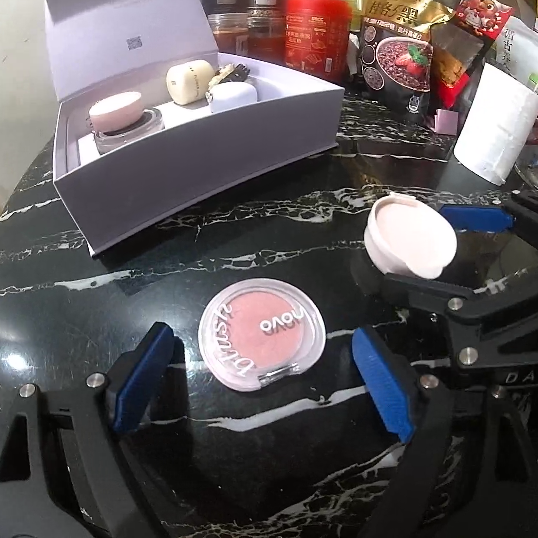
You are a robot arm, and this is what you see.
(1) Suppose a cable pulls the red canister and the blush compact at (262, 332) toward the lens at the same speed. Does the blush compact arrive first?
Solution: yes
(2) A gripper starting at the camera moves straight at a fixed speed. Which of the blush compact or the red canister takes less time to reach?
Solution: the blush compact
